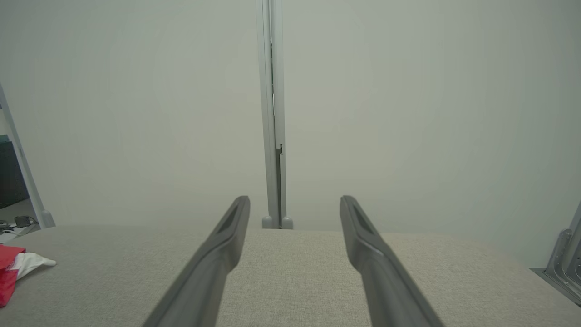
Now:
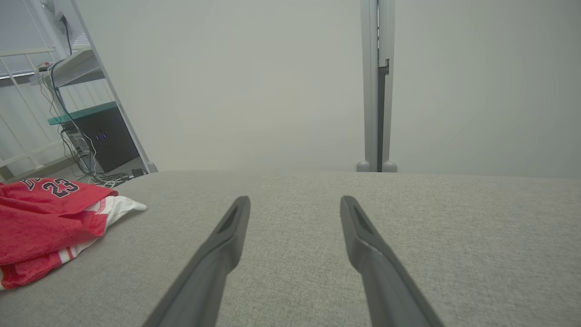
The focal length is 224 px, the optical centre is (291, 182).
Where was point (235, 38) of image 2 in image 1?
[160, 109]
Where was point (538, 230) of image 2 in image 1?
[334, 266]
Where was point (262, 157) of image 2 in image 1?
[177, 211]
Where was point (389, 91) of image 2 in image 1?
[283, 166]
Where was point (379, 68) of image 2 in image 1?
[276, 149]
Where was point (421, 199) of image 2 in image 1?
[281, 249]
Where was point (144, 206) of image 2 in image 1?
[53, 261]
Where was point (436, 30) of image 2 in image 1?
[311, 130]
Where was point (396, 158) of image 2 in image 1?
[292, 214]
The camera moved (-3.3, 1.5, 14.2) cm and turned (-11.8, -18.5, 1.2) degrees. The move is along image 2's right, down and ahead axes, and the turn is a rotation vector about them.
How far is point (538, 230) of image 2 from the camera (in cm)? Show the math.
In image 1: (334, 266)
Lens distortion: too large to triangulate
Depth ≈ 18.4 cm
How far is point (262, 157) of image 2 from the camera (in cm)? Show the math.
In image 1: (177, 211)
Lens distortion: small
Without the rotation = (177, 211) rotated by (11.8, 18.5, -1.2) degrees = (258, 165)
Parallax in y = 165 - 157 = 8 px, too small to triangulate
Depth ≈ 78.1 cm
